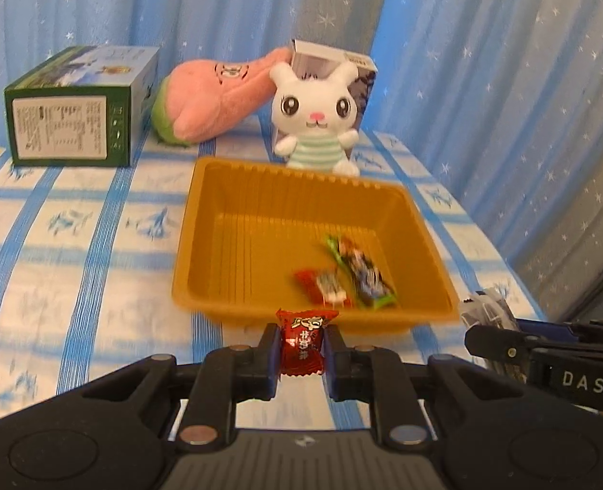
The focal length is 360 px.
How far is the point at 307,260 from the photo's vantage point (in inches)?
16.55

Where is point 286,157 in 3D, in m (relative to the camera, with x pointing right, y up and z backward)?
(-0.022, 0.129, -0.518)

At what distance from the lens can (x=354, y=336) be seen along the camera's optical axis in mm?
358

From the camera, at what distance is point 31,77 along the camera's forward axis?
376 mm

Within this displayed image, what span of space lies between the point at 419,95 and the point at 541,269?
840mm

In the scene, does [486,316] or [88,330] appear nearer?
[486,316]

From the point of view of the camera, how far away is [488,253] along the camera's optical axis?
53.2 centimetres

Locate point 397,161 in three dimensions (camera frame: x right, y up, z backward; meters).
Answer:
(0.197, 0.171, -0.703)

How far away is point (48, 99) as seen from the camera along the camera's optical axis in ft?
1.206

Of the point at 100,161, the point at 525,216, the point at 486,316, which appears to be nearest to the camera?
the point at 486,316

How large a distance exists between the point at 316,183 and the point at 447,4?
565mm

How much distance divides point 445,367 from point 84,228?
412mm

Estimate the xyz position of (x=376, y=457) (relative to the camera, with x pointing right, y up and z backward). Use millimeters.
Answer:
(13, -37, -54)

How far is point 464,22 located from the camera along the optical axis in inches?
24.20

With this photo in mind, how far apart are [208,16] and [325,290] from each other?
65.6cm

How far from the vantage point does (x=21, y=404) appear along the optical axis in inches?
8.27

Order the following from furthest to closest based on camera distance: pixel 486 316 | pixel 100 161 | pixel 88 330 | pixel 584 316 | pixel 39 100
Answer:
pixel 584 316 → pixel 100 161 → pixel 39 100 → pixel 88 330 → pixel 486 316

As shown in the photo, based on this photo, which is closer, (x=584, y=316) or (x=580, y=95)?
(x=580, y=95)

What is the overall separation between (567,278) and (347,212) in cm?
111.0

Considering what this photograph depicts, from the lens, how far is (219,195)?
0.424m

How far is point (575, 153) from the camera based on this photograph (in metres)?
0.797

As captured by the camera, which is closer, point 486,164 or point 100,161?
point 100,161

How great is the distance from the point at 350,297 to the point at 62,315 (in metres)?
0.304
